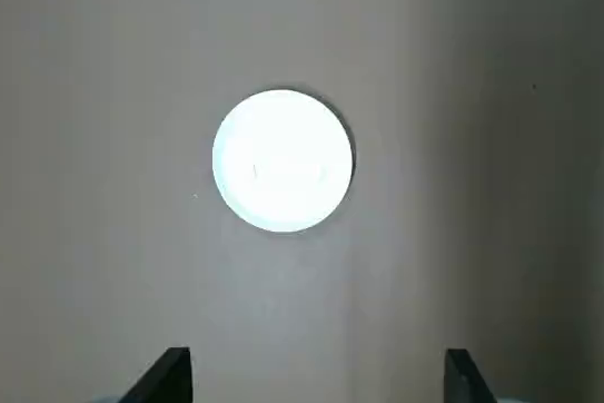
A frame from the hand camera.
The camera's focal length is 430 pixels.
To bring the tool in line with the white disc at (283,159), nudge it left.
Viewed through the wrist-mounted camera, the white disc at (283,159) is displaced vertically from the gripper's boresight by 7.1 cm up.
